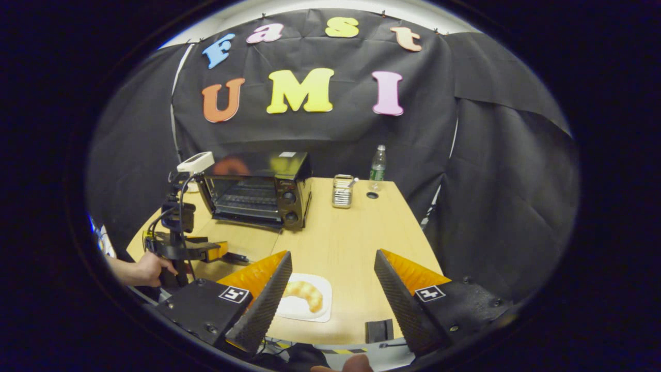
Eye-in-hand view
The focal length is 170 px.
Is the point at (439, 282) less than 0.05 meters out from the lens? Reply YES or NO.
NO
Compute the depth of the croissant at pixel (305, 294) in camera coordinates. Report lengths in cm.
29.8 centimeters
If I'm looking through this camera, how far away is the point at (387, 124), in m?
0.771 meters
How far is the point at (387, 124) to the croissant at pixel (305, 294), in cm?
88.6 centimeters
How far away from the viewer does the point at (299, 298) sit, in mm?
288 millimeters
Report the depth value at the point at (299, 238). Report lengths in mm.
473 millimeters
